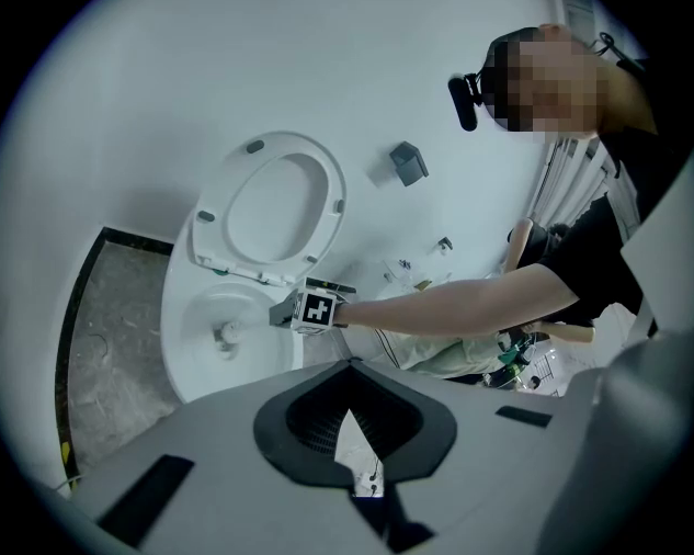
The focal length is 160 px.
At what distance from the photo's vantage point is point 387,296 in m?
1.220

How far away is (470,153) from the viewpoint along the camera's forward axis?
0.740m

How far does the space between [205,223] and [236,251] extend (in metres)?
0.109

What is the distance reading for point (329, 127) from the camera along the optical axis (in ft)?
1.646

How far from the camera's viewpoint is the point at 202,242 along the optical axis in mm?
334

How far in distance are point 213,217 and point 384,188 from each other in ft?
2.634

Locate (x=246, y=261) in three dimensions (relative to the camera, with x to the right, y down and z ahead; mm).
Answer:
(-292, -46, 435)

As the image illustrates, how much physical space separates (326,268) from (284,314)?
2.869ft

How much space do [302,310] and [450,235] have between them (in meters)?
1.657

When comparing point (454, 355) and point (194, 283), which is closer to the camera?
point (194, 283)

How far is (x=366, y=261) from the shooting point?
4.465ft

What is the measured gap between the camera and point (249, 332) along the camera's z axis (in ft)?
1.771

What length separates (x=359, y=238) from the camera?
3.598ft

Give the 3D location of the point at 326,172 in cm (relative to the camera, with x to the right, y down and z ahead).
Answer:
(-5.3, -26.7, 37.8)

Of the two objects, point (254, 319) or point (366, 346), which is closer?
point (254, 319)

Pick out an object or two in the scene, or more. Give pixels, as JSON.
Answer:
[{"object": "bowl", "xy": [178, 369]}]

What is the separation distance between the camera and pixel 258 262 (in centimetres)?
44.7

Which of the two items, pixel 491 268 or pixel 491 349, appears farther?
pixel 491 268
